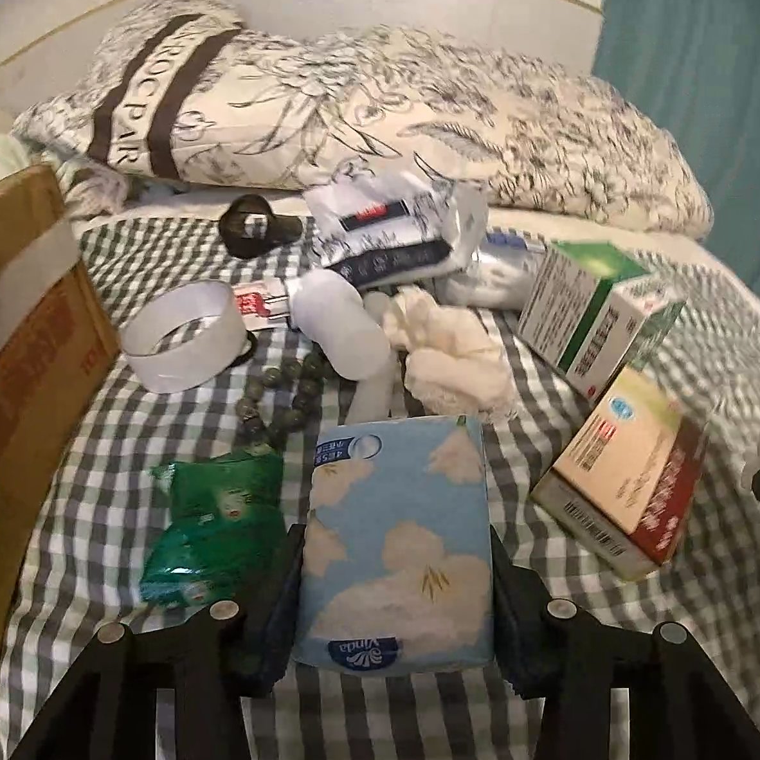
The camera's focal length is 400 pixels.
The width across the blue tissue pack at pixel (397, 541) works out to 0.05 meters.
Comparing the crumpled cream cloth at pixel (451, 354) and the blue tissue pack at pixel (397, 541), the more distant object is the crumpled cream cloth.
